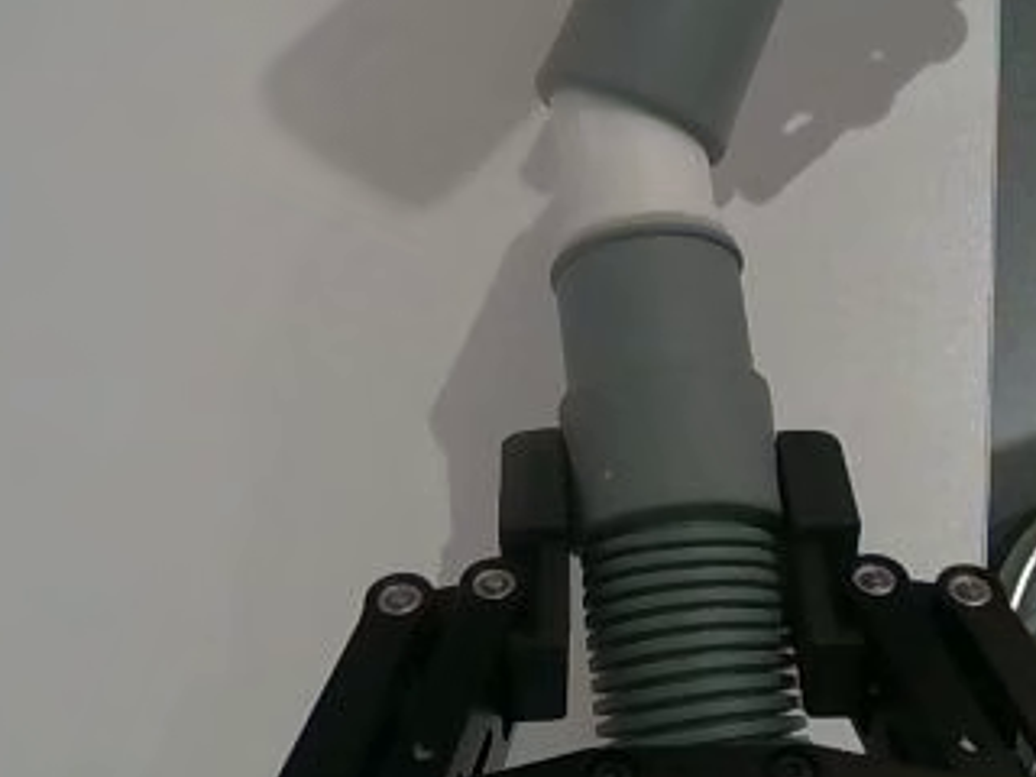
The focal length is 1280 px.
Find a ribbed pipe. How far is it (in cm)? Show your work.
Position in the image: (684, 594)
Edge pixels: (592, 643), (782, 625)
Size in pixels = √((782 − 592)² + (643 − 625)²) = 191 px
Real size ≈ 2.2 cm
Depth = focal length × real size / size in pixels = 1280 × 2.2 / 191 = 14.7 cm
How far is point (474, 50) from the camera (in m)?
0.280
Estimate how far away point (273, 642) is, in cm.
21.6
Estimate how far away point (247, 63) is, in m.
0.277
